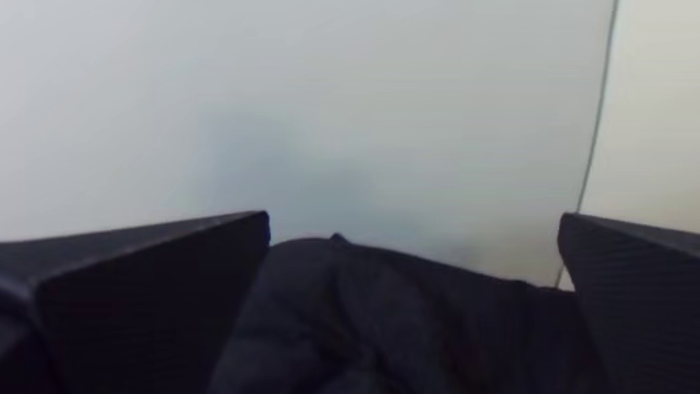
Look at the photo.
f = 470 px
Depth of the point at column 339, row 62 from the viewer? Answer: ~0.44 m
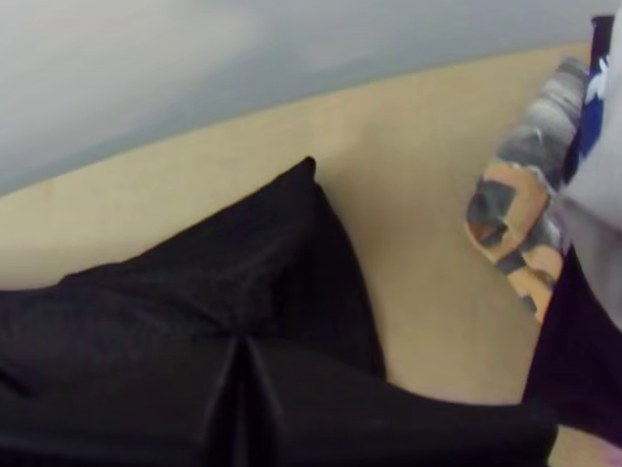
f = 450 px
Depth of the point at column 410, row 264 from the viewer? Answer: ~0.26 m
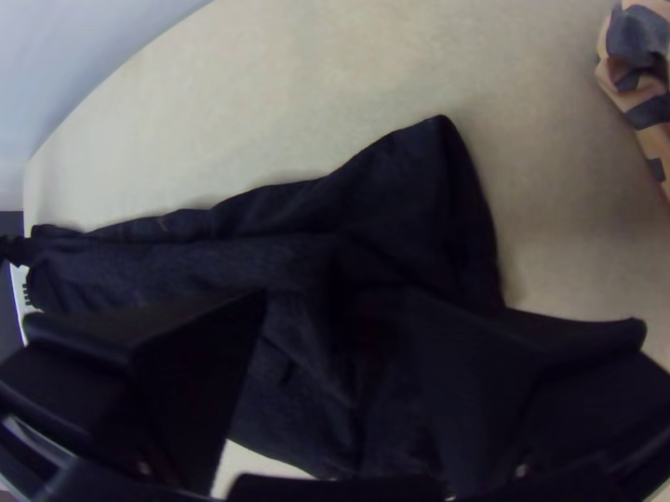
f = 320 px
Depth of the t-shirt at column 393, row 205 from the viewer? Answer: ~0.12 m
